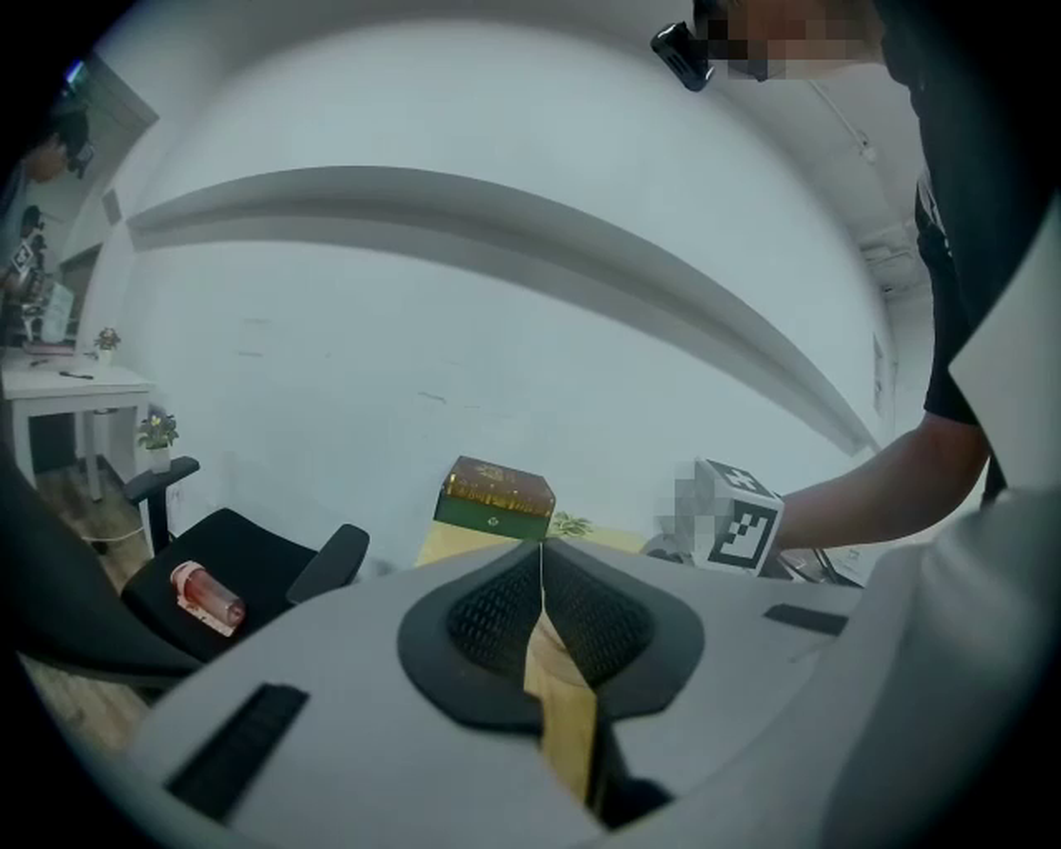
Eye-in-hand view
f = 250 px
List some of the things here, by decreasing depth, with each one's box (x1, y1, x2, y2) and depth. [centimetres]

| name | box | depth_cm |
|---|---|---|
| potted plant | [550, 511, 592, 537] | 51.2 |
| green and brown box | [434, 456, 555, 541] | 46.9 |

